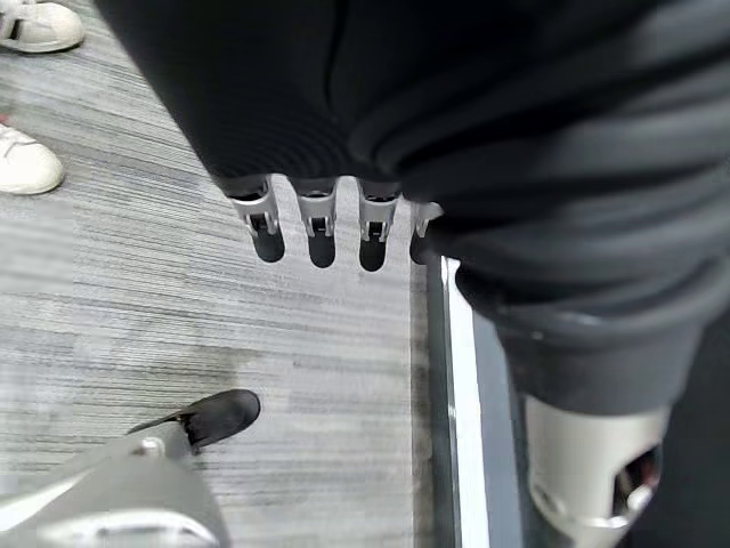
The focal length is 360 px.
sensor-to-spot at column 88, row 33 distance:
61 cm
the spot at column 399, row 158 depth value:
7 cm
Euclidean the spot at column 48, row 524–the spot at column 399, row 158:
18 cm
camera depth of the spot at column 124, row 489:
17 cm
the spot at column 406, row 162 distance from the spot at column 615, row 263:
4 cm
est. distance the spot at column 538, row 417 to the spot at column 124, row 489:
19 cm
